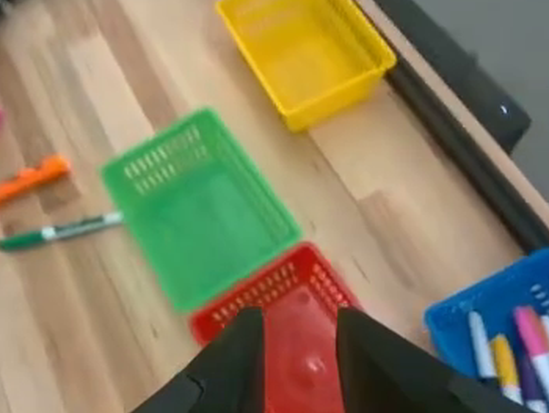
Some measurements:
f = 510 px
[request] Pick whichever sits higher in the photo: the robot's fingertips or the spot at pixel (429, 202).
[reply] the spot at pixel (429, 202)
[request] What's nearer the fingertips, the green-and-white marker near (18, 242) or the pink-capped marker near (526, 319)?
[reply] the pink-capped marker
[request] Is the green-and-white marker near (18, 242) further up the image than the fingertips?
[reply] yes
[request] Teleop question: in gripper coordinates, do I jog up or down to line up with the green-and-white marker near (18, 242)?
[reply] down
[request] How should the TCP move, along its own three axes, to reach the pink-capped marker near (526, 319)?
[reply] 20.3 cm to the right, 14.2 cm down, 24.9 cm forward
